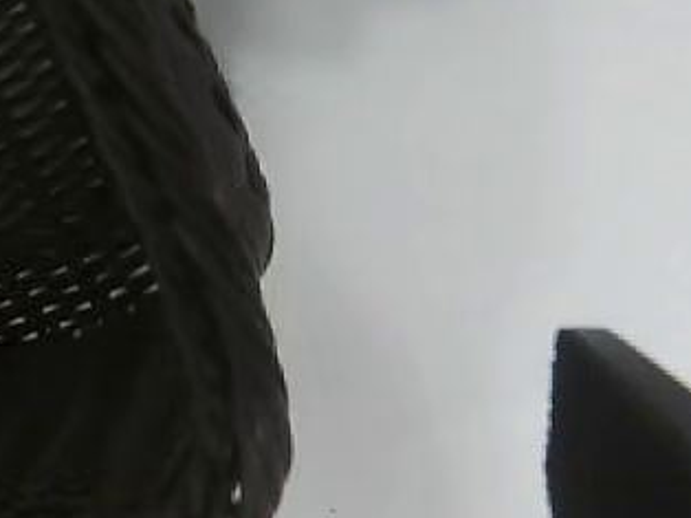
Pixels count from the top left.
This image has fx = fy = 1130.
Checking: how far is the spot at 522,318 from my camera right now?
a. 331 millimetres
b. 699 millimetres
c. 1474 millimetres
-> a.
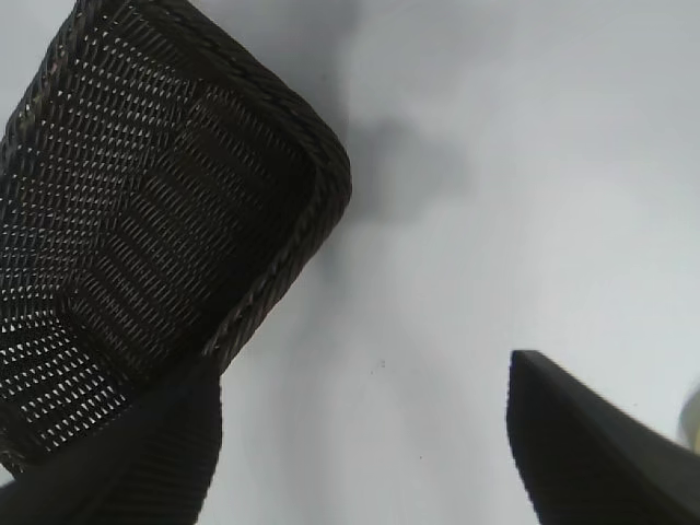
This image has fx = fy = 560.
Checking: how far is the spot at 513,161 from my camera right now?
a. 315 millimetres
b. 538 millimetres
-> a.
